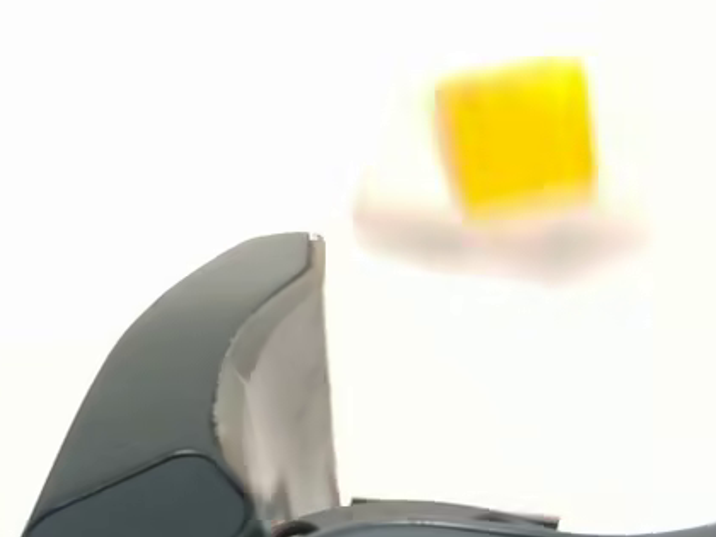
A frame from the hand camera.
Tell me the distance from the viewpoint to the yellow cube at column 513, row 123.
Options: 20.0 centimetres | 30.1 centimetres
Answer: 20.0 centimetres
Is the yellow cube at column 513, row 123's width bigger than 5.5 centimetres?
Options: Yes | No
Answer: No
